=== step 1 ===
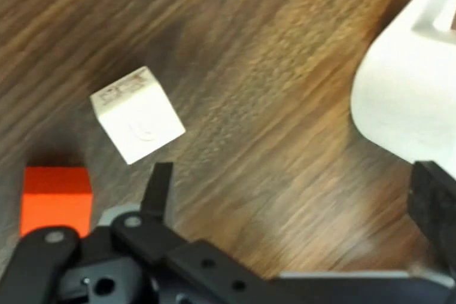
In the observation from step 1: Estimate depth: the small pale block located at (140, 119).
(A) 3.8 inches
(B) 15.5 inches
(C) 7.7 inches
C
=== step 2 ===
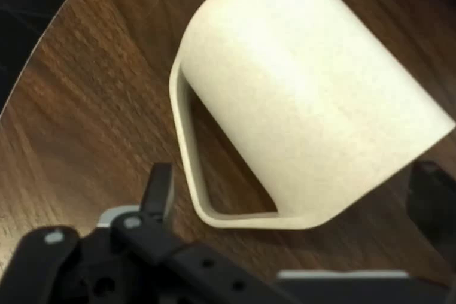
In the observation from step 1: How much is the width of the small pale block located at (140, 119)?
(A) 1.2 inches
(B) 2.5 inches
A
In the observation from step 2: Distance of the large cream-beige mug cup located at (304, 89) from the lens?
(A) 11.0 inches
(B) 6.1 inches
B
